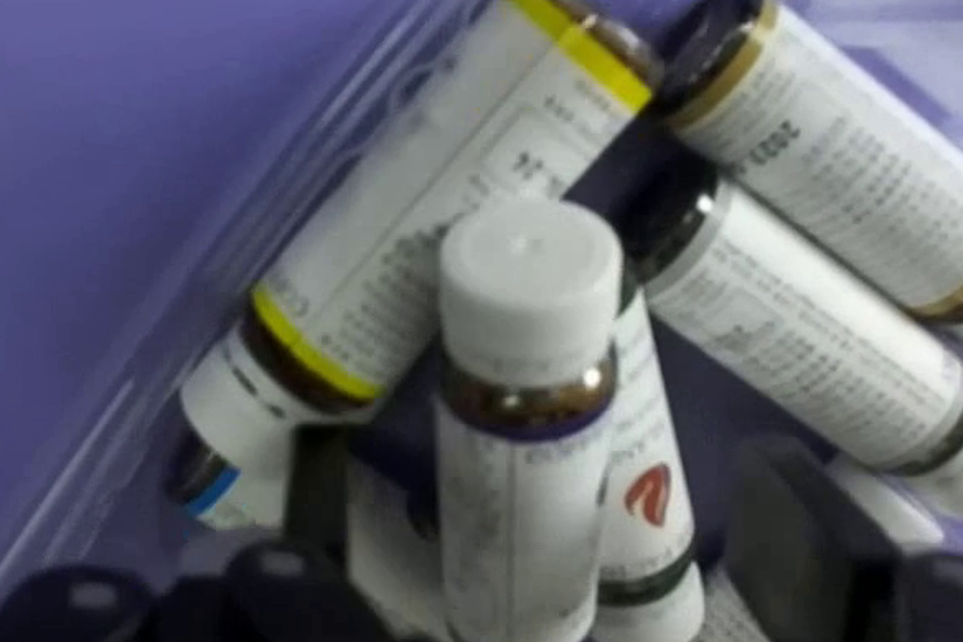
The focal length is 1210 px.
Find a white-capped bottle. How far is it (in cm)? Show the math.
Pixel: (751, 289)
Opposite edges: (783, 408), (873, 292)
Size in pixels = √((873 − 783)² + (408 − 292)²) = 147 px
True size ≈ 2.3 cm
Distance from the camera = focal length × true size ÷ size in pixels = 1210 × 2.3 ÷ 147 = 18.9 cm
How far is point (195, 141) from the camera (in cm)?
19.9
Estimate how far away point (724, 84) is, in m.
0.173
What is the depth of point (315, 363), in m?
0.166
